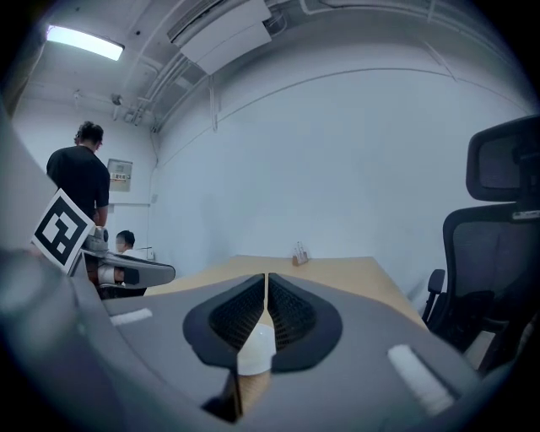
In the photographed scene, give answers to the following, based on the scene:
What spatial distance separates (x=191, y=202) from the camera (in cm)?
137.4

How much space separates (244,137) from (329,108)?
29.17 inches

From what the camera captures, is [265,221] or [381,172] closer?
[381,172]

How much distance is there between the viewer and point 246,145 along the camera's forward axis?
1032mm

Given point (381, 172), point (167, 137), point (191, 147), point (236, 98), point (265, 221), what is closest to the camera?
point (381, 172)

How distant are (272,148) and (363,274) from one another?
0.990 meters

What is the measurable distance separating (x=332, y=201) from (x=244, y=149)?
835 millimetres

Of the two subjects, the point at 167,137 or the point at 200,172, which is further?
the point at 167,137

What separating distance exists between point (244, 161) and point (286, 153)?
0.376m

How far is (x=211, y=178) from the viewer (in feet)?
4.012

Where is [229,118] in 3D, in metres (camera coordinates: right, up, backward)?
(-0.410, 1.000, -1.142)

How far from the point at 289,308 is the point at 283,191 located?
843 mm

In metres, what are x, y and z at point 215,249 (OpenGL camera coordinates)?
(-0.524, -0.358, -1.183)

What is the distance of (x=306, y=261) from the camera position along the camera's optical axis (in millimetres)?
741

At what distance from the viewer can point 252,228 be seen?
0.991 meters

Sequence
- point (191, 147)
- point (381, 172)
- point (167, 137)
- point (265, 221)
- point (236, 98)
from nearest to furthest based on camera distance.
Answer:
point (381, 172) → point (265, 221) → point (236, 98) → point (191, 147) → point (167, 137)

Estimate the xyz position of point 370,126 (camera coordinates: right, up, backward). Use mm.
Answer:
(669, 565, -611)

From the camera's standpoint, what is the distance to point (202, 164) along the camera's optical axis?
1302 millimetres

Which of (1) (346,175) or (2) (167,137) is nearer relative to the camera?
(1) (346,175)

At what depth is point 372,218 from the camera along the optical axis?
63.4 centimetres

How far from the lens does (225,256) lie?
112.0 cm

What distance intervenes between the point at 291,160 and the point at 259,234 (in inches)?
23.17

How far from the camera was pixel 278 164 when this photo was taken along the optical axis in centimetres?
90.3
